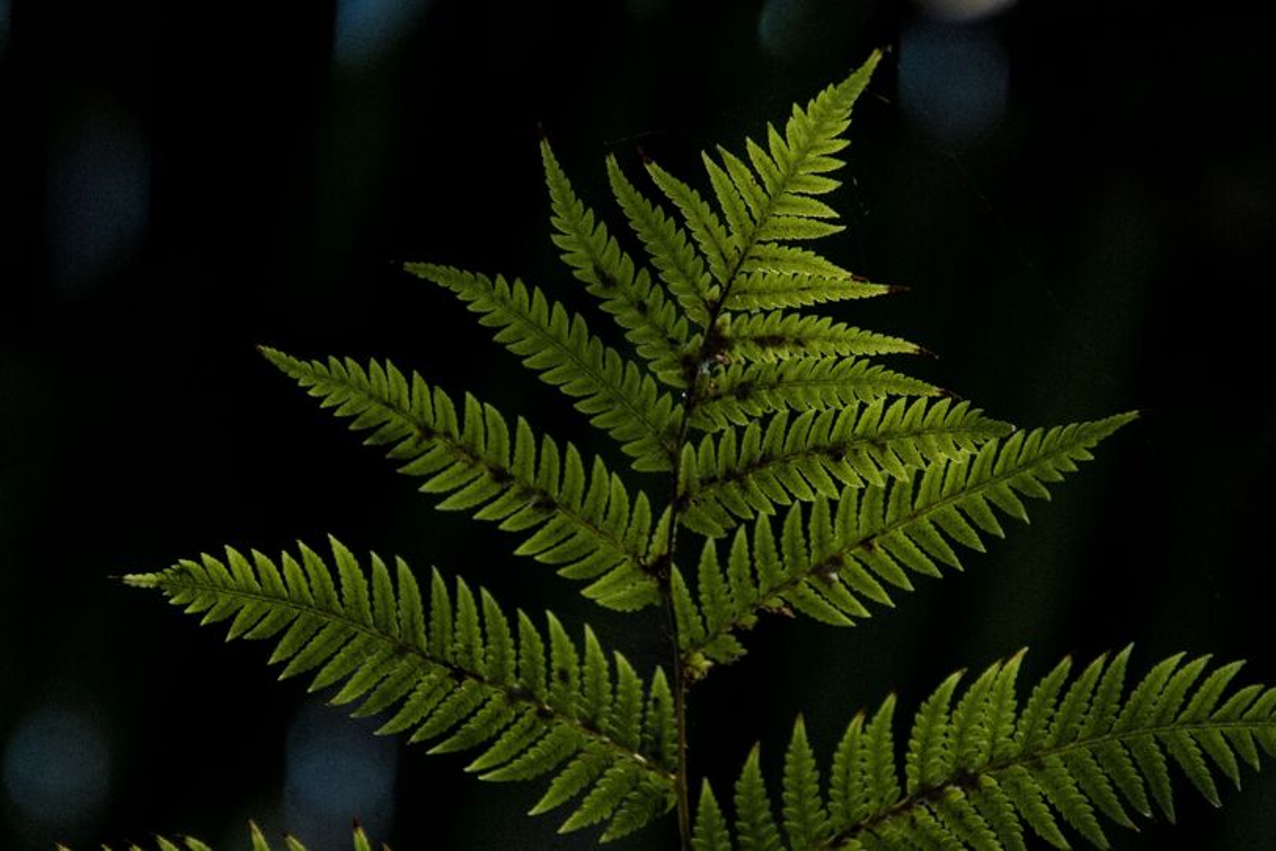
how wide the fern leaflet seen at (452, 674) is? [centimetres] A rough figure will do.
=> 3cm
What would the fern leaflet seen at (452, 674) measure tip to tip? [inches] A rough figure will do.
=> 5in
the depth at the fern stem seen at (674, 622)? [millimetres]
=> 391mm
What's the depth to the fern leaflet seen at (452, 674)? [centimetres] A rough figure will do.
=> 38cm
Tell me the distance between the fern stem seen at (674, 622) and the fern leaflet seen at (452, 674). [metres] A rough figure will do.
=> 0.05m
